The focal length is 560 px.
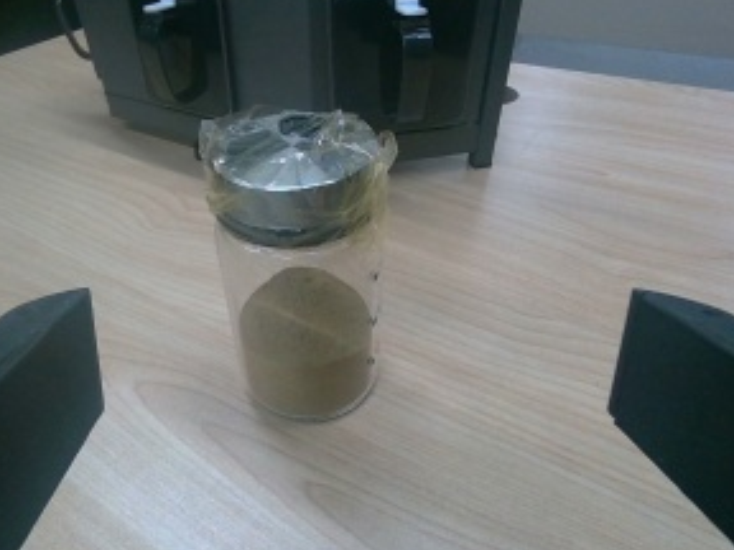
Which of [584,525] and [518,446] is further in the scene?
[518,446]

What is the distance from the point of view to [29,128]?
505 millimetres

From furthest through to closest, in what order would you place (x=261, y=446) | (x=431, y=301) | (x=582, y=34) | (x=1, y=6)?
(x=582, y=34) → (x=1, y=6) → (x=431, y=301) → (x=261, y=446)

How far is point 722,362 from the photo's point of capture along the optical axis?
0.082m

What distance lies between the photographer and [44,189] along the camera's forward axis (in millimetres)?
406

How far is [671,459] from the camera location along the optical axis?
93 mm

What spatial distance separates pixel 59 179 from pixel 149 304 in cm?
19.8

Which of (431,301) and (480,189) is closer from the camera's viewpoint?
(431,301)

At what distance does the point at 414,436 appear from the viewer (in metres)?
0.234

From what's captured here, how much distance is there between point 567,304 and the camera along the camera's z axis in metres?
0.299

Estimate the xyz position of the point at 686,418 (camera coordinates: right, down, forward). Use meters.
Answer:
(0.047, 0.022, 0.088)

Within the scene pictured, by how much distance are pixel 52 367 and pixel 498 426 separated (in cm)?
19.8

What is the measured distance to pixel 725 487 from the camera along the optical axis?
8.4 cm

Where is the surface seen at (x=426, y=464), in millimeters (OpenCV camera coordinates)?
(23, 75, 223)

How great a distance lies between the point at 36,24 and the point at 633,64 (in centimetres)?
136.1

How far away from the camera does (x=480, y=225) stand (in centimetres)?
35.8

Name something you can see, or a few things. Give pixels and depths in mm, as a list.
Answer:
- jar (302, 266): 188 mm
